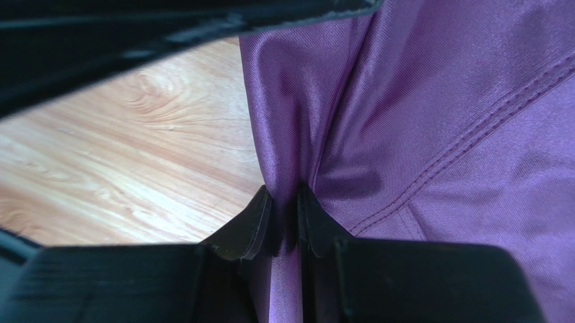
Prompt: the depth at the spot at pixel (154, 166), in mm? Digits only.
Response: 179

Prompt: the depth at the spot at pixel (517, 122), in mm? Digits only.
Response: 117

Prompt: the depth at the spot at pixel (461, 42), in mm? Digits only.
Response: 112

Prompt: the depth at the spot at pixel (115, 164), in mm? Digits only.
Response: 188

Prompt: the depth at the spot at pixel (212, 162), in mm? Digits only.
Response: 166

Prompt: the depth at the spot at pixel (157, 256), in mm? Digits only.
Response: 34

